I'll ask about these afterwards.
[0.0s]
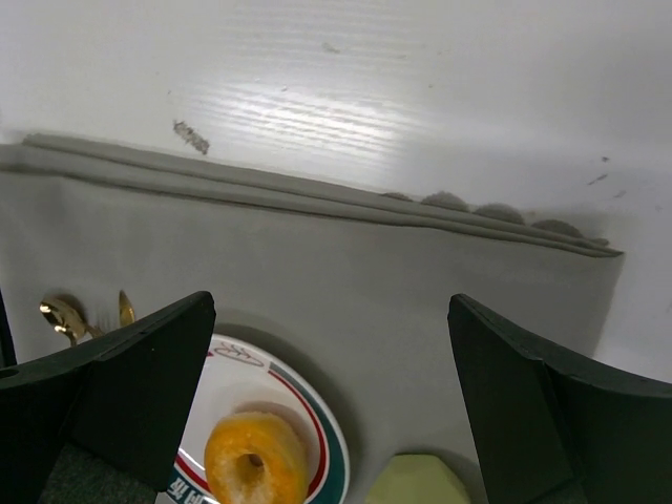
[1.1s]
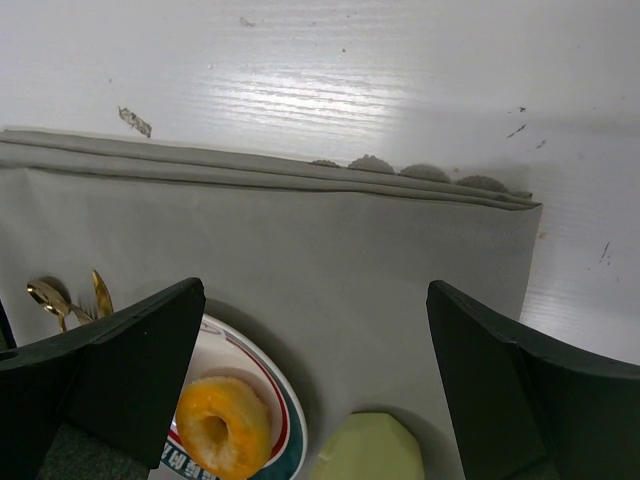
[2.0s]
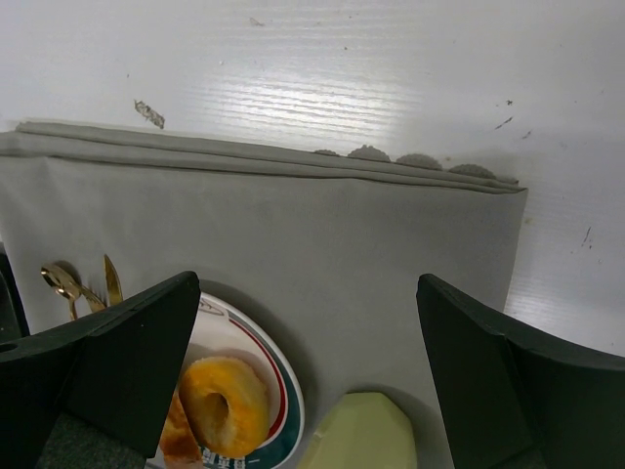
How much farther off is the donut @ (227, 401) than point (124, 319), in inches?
About 8.5 inches
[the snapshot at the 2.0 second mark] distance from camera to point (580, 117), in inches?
About 8.3 inches
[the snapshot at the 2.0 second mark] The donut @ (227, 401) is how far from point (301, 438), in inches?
About 3.1 inches
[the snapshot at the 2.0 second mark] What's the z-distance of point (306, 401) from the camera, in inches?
About 13.2 inches
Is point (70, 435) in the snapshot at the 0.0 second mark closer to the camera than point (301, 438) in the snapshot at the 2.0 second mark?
Yes
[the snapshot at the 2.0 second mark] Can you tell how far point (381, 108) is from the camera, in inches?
About 9.7 inches
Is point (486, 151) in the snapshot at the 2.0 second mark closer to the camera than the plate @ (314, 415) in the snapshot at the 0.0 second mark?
Yes
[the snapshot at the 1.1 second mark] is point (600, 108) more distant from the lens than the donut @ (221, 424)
No
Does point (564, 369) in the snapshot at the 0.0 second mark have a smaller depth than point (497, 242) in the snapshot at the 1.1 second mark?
Yes
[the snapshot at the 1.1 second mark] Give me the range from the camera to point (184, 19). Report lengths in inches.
About 9.8 inches
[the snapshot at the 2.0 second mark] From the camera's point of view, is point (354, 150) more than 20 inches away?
No
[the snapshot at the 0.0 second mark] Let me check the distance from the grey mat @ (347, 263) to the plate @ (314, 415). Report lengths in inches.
About 4.9 inches
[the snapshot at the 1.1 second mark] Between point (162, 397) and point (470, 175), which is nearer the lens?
Point (162, 397)
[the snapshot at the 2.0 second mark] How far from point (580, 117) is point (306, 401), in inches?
About 11.5 inches
